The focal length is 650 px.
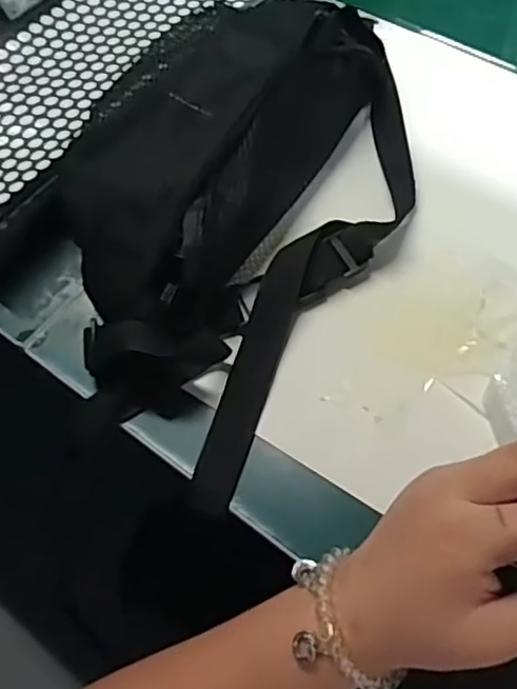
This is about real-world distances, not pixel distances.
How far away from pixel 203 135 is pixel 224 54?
6.5 centimetres

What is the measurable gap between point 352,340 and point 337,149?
0.147 meters

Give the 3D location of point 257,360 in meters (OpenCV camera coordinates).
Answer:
(0.002, 0.006, 0.386)

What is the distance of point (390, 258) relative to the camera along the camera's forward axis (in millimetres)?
411

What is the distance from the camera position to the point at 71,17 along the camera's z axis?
1.639ft

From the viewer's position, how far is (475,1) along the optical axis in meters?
0.866

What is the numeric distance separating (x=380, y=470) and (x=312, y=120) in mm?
233

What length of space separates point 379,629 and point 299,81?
0.325m

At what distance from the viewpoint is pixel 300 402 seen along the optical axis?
14.78 inches

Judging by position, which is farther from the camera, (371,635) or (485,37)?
(485,37)

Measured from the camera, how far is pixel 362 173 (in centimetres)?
45.1

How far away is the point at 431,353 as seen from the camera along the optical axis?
0.379m

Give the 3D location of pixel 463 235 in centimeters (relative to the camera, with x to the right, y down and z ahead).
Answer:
(13.7, -7.4, 41.3)

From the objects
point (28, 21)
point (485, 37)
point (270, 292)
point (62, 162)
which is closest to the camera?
point (270, 292)

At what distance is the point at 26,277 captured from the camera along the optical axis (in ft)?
1.394

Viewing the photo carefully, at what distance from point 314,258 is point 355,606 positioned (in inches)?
7.95

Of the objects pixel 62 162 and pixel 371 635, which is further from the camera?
pixel 62 162

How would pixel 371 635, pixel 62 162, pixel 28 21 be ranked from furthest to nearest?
1. pixel 28 21
2. pixel 62 162
3. pixel 371 635

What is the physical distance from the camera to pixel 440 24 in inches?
35.00

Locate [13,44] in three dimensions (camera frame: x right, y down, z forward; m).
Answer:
(-0.178, -0.225, 0.485)

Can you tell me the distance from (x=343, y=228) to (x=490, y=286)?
0.325ft

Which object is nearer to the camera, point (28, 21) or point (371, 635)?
point (371, 635)

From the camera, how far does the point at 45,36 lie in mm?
493
